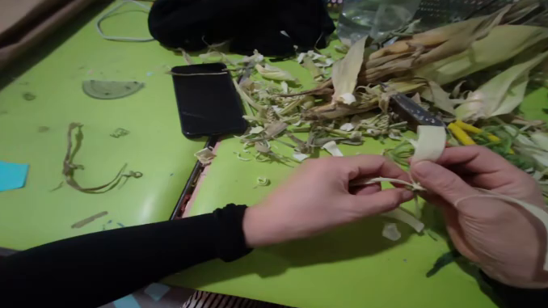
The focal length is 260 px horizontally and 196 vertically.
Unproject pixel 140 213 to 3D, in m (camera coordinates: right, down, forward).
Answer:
(-0.135, 0.080, 0.248)

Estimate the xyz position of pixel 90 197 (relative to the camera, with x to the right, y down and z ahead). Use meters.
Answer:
(-0.193, 0.061, 0.257)

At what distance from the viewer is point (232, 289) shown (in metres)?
0.208

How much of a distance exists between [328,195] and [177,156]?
19.4 centimetres

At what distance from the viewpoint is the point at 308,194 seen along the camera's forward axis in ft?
0.567

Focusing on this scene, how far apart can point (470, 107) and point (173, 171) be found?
0.370 metres

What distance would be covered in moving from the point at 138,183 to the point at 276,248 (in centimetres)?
17.2

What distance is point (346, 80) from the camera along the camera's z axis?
32.4cm

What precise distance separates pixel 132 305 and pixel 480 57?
125.2 cm

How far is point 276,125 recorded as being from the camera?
1.048 ft

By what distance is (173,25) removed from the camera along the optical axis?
0.404 m

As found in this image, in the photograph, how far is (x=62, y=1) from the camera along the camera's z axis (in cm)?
43.2

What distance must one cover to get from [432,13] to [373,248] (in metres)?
0.600

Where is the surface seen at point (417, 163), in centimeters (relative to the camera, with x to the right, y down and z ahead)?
(10.2, 1.0, 18.5)

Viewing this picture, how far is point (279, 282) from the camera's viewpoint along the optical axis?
211mm

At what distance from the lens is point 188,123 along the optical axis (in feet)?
2.930

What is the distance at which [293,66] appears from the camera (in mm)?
419
